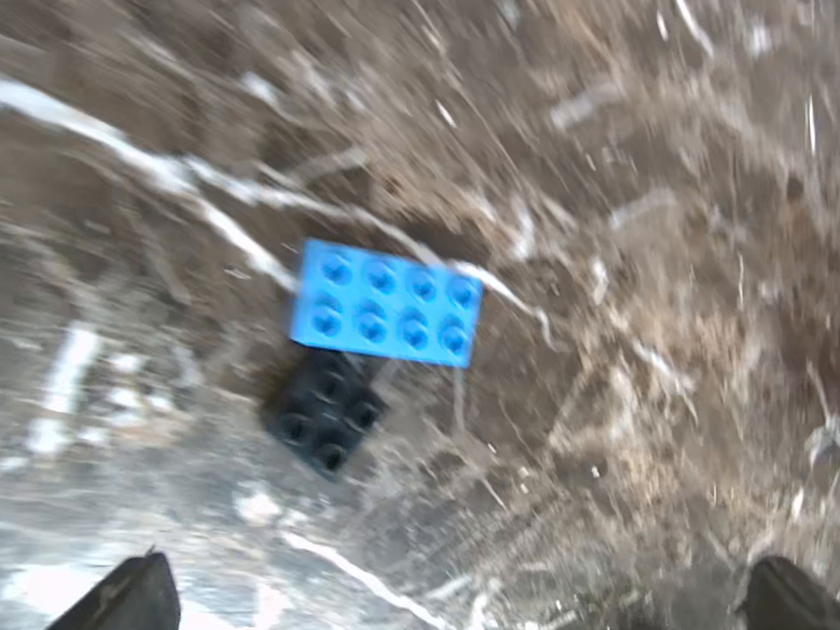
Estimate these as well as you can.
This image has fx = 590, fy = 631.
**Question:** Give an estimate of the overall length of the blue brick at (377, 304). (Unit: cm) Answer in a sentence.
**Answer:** The actual length of the blue brick at (377, 304) is close to 6.5 centimetres.

